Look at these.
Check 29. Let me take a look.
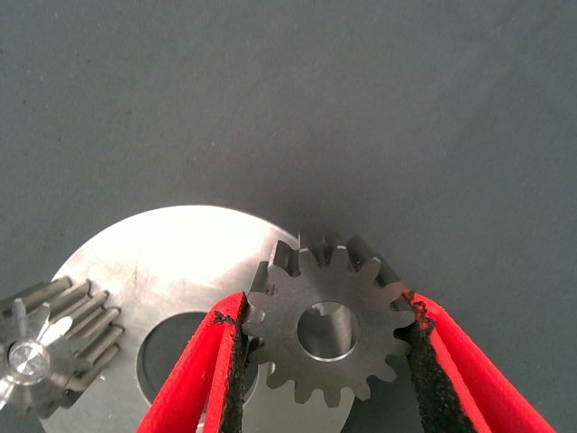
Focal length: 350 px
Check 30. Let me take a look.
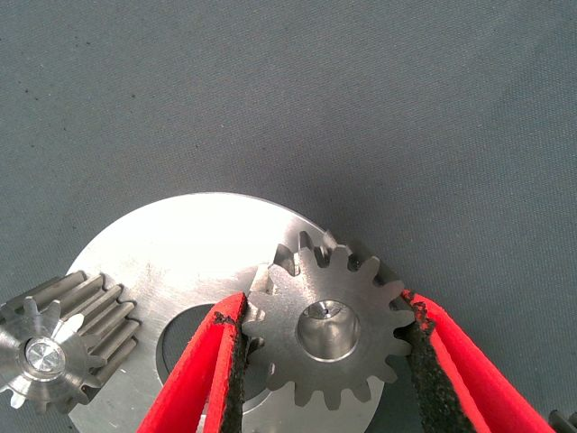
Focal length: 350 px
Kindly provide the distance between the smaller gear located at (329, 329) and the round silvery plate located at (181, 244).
6.9 cm
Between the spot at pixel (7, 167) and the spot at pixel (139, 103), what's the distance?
5.7 cm
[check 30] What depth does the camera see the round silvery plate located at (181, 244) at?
13.1 cm
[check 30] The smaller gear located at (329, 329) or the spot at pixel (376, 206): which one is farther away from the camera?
The spot at pixel (376, 206)
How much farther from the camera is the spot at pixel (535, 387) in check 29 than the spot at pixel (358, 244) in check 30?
7.3 cm
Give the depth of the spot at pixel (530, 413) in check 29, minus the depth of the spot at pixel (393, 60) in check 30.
-7.0 cm
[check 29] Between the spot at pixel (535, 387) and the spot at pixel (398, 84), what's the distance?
15.7 cm
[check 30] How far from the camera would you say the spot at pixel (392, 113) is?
13.3 cm
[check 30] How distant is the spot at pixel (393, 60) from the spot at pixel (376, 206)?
5.6 cm
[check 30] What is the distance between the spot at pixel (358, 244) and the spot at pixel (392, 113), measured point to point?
6.5 cm
